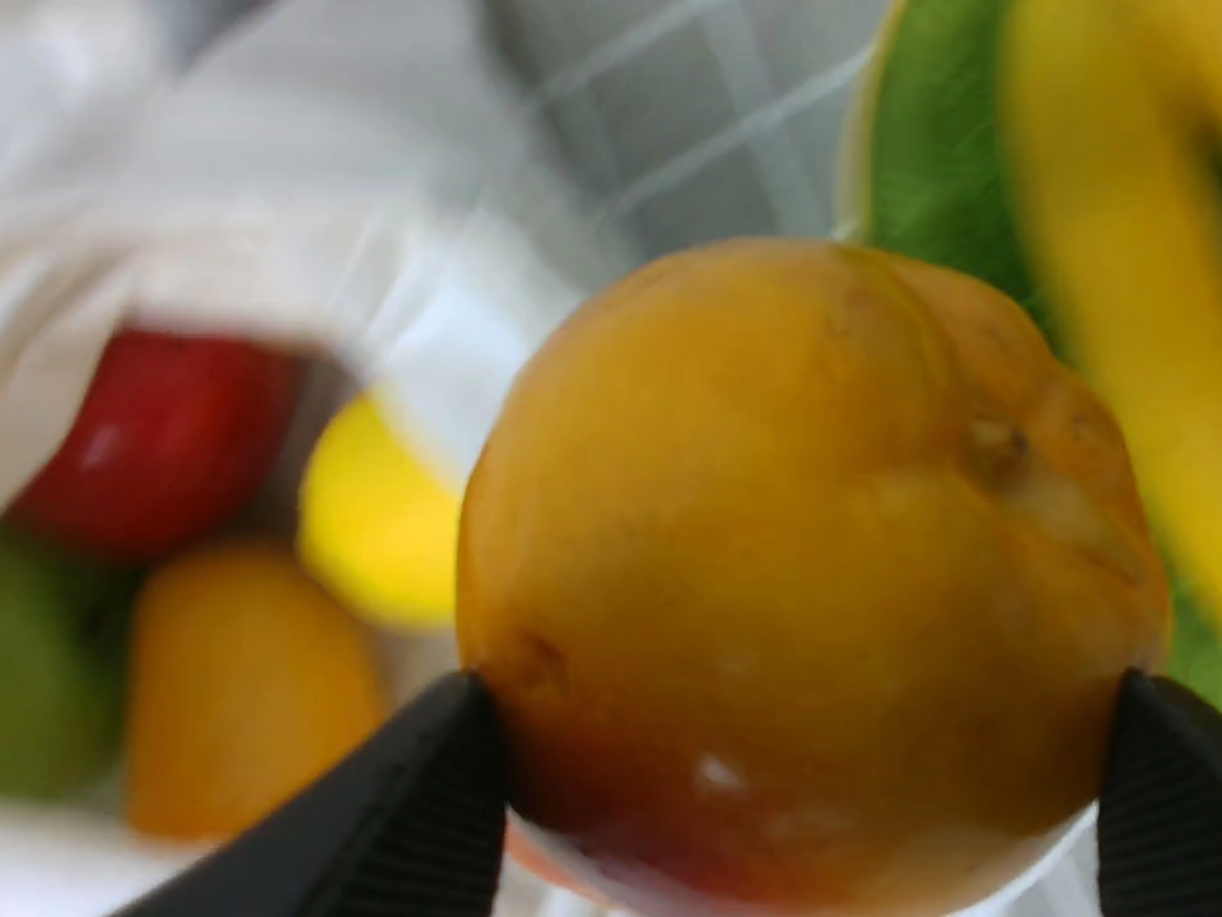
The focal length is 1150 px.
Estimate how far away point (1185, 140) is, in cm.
26.7
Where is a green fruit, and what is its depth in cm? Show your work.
Position in the image: (12, 661)
Edges: (20, 794), (55, 550)
Span in the image = √((55 − 20)² + (794 − 550)²) = 246 px
Real span ≈ 5.9 cm
Depth = focal length × real span / span in the image = 1150 × 5.9 / 246 = 27.6 cm
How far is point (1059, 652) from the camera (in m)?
0.11
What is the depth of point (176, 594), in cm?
29.3
